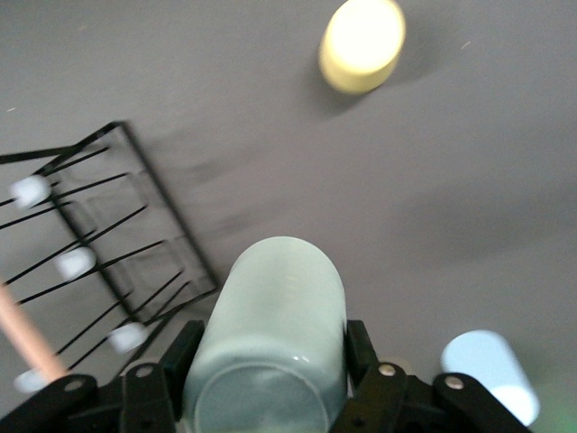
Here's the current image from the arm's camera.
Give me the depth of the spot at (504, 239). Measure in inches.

Approximately 15.2 in

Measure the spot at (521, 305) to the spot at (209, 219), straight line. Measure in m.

Approximately 0.380 m

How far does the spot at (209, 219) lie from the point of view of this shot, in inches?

Approximately 16.1 in

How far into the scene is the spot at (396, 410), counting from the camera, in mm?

Approximately 89 mm

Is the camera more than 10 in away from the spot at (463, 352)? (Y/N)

Y

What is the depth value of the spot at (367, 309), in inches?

Approximately 16.7 in

